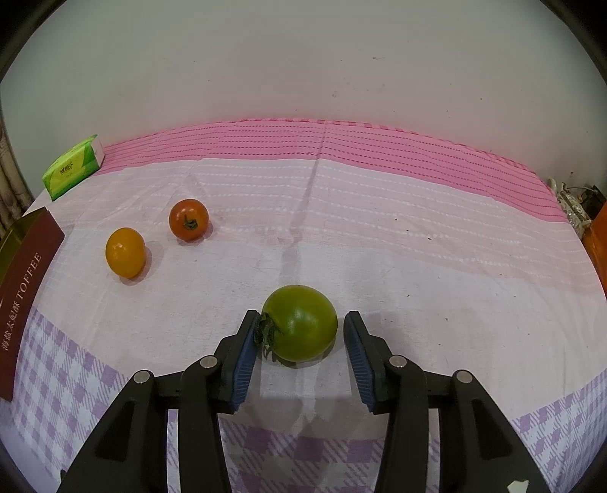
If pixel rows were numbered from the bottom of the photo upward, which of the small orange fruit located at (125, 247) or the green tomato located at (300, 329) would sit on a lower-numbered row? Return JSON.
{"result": "the green tomato"}

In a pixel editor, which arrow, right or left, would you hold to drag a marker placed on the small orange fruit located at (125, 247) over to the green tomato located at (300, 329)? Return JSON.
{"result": "right"}

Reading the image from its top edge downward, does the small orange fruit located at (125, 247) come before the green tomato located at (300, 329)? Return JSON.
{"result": "yes"}

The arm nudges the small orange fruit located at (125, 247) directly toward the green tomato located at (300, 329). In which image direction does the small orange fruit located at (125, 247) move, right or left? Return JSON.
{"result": "right"}

